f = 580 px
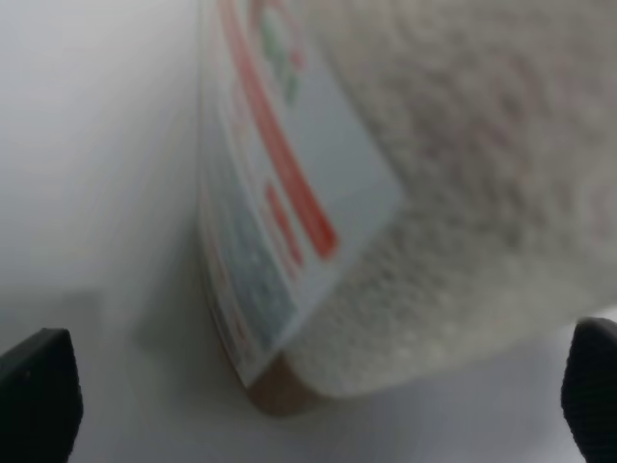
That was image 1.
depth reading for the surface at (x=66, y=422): 113 mm
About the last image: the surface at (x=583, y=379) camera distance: 115 mm
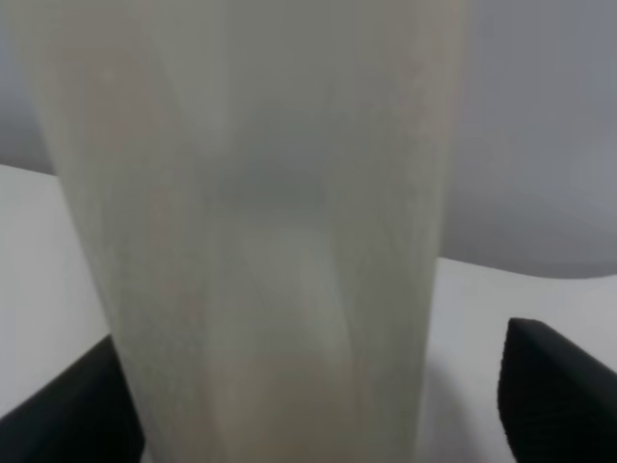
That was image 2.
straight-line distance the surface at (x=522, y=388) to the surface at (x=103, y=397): 80 mm
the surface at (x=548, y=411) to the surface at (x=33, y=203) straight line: 185 mm
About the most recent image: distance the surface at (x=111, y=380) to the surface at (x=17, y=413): 29 mm
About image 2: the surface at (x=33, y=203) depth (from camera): 214 mm
